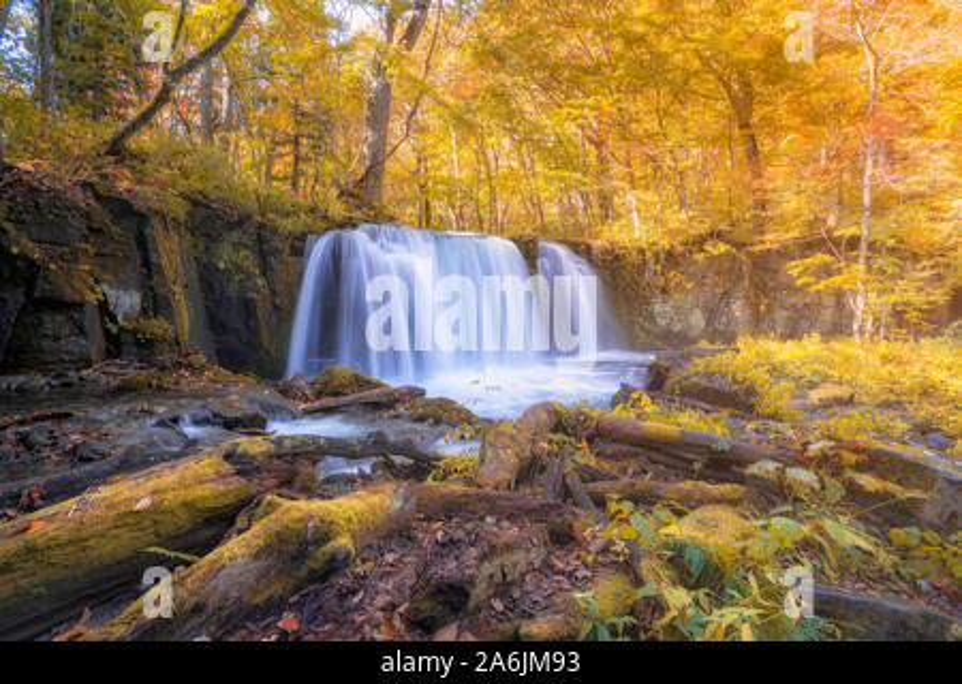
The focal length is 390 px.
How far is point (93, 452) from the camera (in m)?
3.85
